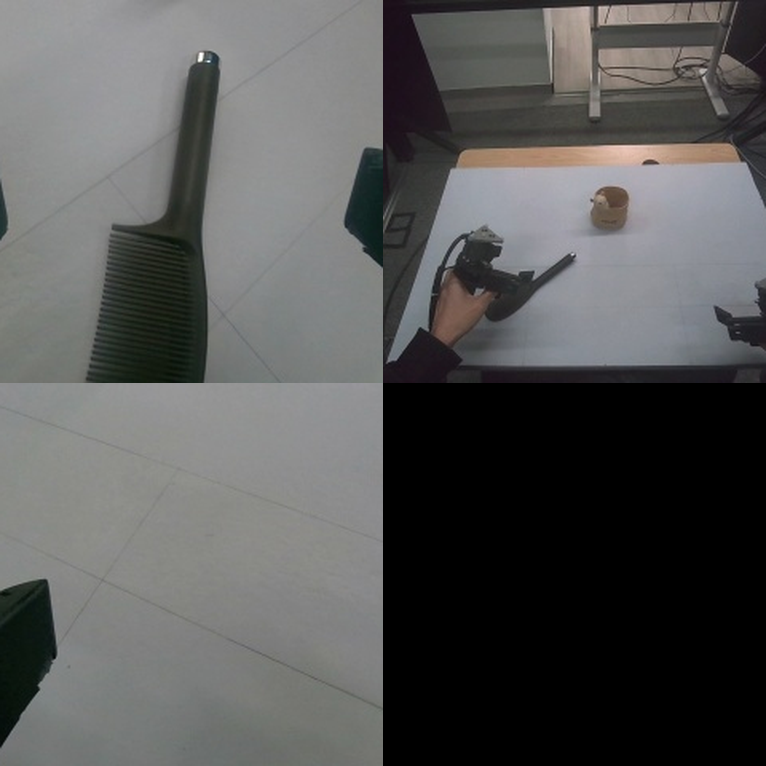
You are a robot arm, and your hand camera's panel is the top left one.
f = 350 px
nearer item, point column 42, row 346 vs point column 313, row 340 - point column 42, row 346
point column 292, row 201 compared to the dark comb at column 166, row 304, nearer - the dark comb at column 166, row 304
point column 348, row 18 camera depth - 0.281 meters
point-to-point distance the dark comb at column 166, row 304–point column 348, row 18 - 0.258 meters
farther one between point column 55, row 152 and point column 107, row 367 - point column 55, row 152
